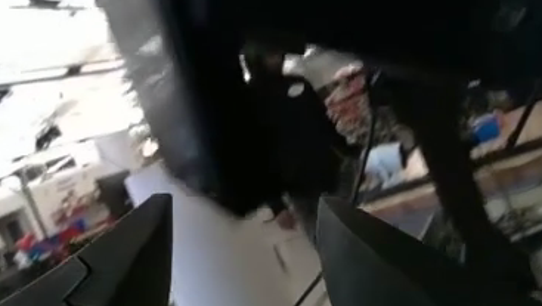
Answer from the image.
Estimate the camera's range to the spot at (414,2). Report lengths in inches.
3.8in.

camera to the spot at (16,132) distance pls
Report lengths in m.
4.354m.

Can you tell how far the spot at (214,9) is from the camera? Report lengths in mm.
78mm.

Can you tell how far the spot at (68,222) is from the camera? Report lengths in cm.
441.9cm.

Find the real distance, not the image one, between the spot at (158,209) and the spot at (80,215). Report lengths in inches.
188.2in.

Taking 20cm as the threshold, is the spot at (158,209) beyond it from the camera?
No.

